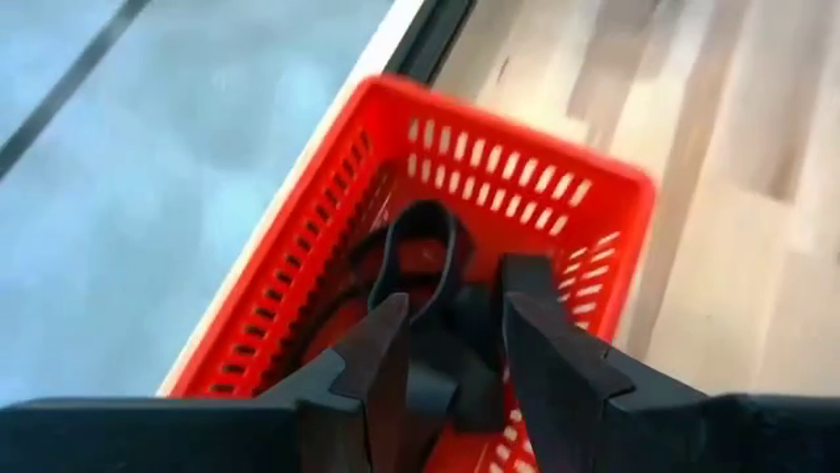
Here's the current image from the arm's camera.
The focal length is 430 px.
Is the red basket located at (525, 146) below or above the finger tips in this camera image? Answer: above
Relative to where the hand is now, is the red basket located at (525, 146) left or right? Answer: right
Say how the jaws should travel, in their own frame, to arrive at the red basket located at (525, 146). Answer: 2.6 centimeters right, 3.5 centimeters up and 5.6 centimeters forward
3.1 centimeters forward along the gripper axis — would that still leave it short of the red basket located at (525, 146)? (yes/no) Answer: yes
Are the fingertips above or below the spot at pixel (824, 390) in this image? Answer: above
